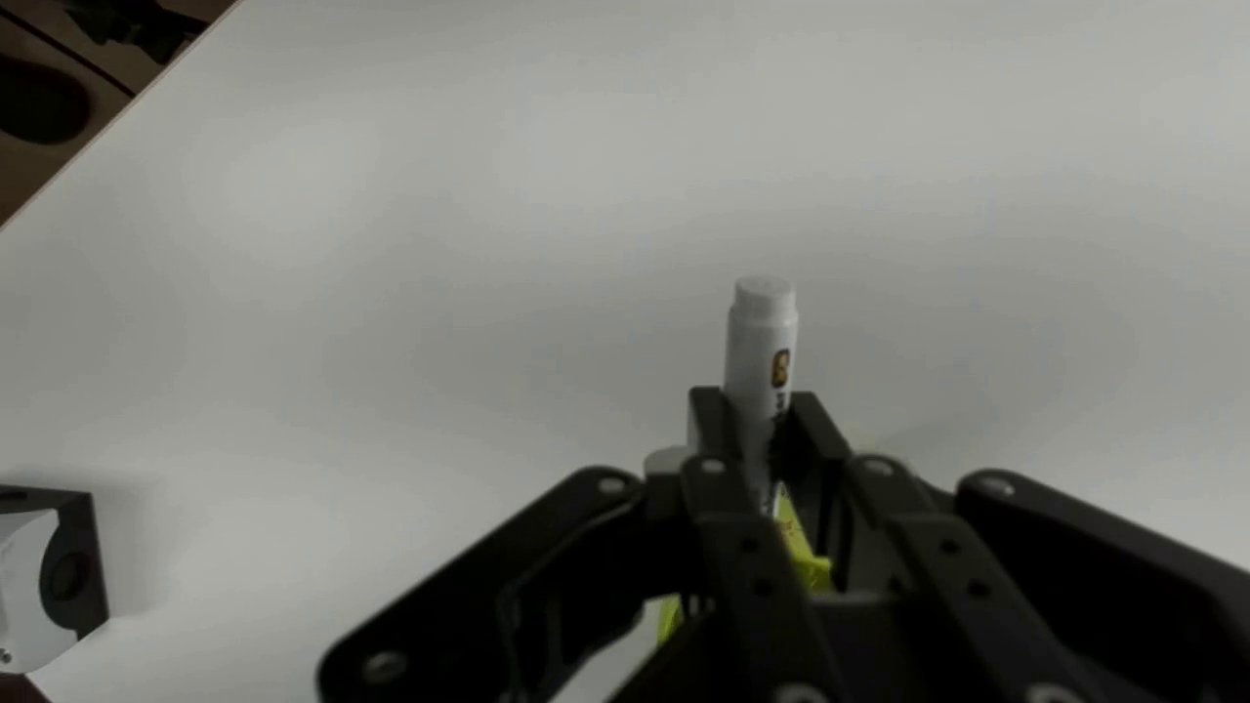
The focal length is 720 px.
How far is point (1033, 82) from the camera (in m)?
0.304
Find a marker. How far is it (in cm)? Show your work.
Location: (762, 335)
Endpoints: (722, 391), (789, 397)
Span in the image = sqrt((789 - 722)**2 + (397 - 391)**2) = 67 px
Real span ~ 1.5 cm
Depth = focal length * real span / span in the image = 720 * 1.5 / 67 = 16.1 cm
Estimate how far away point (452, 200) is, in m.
0.337
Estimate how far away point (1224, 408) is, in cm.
32.8
